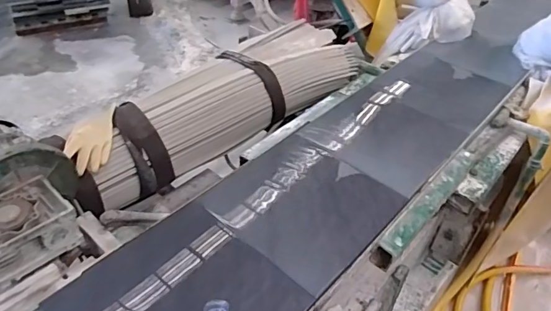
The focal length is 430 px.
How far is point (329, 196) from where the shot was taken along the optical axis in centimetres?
87.7

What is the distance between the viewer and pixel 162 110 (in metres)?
1.15

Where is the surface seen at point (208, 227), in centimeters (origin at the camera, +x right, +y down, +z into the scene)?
(-12.3, 13.2, 79.4)

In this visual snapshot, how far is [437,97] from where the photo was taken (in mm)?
1201

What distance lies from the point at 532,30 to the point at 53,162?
1.39 metres

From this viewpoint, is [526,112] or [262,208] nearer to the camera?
[262,208]

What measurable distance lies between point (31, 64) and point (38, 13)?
1.302 ft

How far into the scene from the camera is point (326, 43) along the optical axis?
141.5 centimetres

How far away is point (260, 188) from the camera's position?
2.897 feet

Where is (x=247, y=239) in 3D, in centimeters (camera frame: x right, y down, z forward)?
(-5.2, 15.2, 78.5)

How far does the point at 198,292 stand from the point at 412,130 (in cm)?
65.7

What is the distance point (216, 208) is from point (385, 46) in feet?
3.14

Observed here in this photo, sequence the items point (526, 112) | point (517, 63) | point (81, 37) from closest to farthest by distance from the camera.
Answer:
point (526, 112) < point (517, 63) < point (81, 37)

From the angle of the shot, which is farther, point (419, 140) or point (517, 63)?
point (517, 63)

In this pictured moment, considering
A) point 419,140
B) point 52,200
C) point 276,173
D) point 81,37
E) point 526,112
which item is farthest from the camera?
point 81,37

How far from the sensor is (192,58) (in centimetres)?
258.2

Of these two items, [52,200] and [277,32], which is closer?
[52,200]

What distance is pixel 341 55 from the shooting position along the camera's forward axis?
4.444 ft

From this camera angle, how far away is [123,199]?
1060mm

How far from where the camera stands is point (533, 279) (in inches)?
65.80

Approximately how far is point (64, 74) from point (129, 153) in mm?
1565

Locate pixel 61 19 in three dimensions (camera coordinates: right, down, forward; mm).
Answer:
(-1272, -807, 2560)

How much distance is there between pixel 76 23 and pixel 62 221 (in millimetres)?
2268
